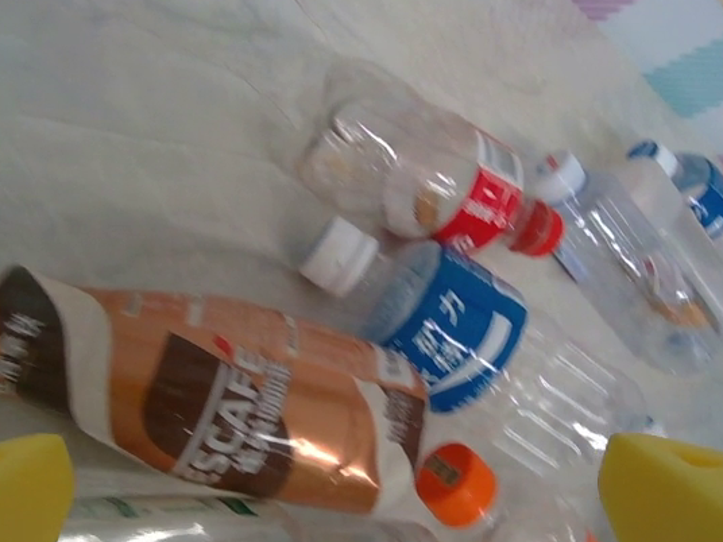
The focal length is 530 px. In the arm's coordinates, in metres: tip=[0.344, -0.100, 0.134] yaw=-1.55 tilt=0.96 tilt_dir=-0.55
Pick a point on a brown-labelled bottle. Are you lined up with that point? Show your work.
Brown-labelled bottle: at (205, 402)
Spot straight below the gripper: (184, 451)
Gap right in the image ~ 0.003 m
Gap up in the image ~ 0.013 m
Image right, in the arm's axes = (cos(yaw), sin(yaw)) = (cos(-1.55), sin(-1.55)) = (0.021, -1.000)
Image up, in the arm's axes = (-sin(yaw), cos(yaw)) = (1.000, 0.021)
Move = gap right * image right + gap up * image up = 0.003 * (0.021, -1.000) + 0.013 * (1.000, 0.021) = (0.013, -0.003) m
Target = tip + move = (0.344, -0.100) + (0.013, -0.003) = (0.357, -0.103) m
Length of the move = sqrt(0.013**2 + (-0.003)**2) = 0.013 m
Lined up (within 0.02 m)? 0.013 < 0.02, so yes
